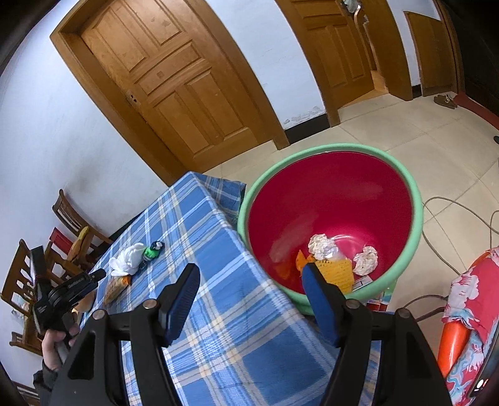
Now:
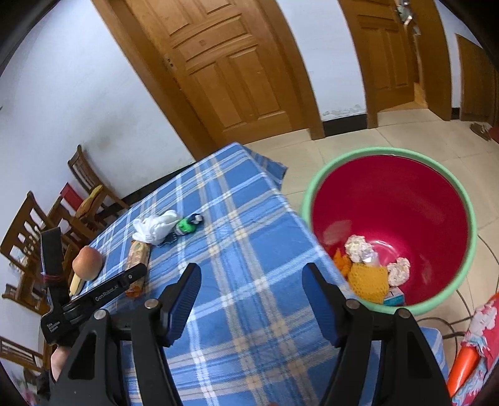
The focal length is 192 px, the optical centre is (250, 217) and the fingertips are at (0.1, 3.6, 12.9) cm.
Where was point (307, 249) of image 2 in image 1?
[236, 255]
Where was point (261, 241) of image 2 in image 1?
[203, 255]
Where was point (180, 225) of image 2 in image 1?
[146, 252]
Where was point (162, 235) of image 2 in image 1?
[136, 264]
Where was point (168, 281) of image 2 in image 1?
[142, 299]
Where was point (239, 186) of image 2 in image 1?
[189, 212]
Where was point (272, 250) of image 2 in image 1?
[211, 261]
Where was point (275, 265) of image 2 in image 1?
[213, 273]
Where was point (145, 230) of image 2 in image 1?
[121, 264]
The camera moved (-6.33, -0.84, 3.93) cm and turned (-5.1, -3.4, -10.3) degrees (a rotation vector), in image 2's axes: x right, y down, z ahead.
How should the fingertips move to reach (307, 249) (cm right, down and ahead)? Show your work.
In image 1: (236, 255)
Lens distortion: small
Without the rotation = (236, 255) rotated by (5.1, 3.4, 10.3) degrees = (243, 235)
Parallax in x = 243 - 307 = -64 px
Pixels from centre = 243 - 250 = -7 px
Depth = (focal length × move right - pixels from centre × move ahead) / parallax = (192 × (-6.33) - (-7) × 3.93) / (-64) = (-1215.36 - (-27.51)) / (-64) = -1187.85 / (-64) = 18.6 cm
Right of the camera ≈ 5.8 cm
Down from the camera ≈ 3.2 cm
Offset = (right, down, depth) - fingertips = (5.8, 3.2, 18.6) - (0.1, 3.6, 12.9) = (5.7, -0.4, 5.7) cm
Between the fingers? no
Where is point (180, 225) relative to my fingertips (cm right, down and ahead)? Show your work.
In image 1: (146, 252)
Lens distortion: too large to triangulate
Estimated depth ≈ 24.5 cm
Right of the camera ≈ -9.3 cm
Down from the camera ≈ 1.2 cm
Offset = (right, down, depth) - fingertips = (-9.3, 1.2, 24.5) - (0.1, 3.6, 12.9) = (-9.4, -2.4, 11.6) cm
Between the fingers? no
